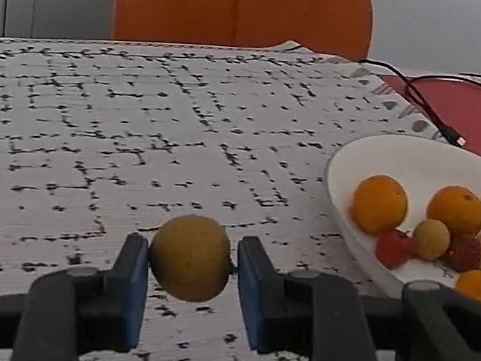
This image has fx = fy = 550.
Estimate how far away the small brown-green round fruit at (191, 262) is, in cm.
15.6
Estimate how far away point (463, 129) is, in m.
0.572
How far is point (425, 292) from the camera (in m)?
0.093
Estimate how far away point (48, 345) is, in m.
0.074
